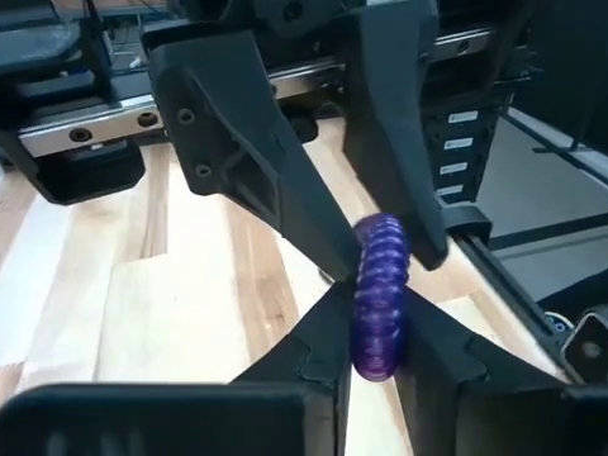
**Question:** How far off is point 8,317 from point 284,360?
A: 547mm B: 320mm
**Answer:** B

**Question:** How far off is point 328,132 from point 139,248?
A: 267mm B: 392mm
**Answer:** A

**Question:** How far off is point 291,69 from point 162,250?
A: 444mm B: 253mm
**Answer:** B

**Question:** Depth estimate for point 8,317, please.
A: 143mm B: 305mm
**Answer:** B

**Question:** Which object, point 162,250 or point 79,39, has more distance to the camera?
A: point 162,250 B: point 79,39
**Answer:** A

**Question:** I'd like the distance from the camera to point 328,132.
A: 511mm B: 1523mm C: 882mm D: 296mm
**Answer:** A

